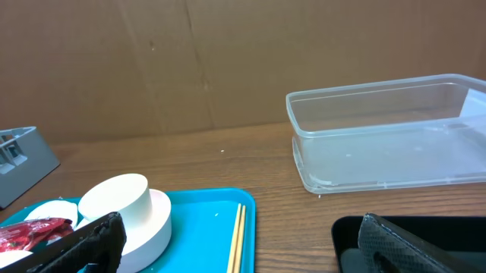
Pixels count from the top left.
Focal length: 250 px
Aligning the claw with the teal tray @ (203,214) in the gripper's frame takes 57 millimetres to the left and 186 millimetres down.
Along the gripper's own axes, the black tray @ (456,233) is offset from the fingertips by 218 millimetres to the right, 123 millimetres down and 114 millimetres forward.
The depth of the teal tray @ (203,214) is 363 millimetres.
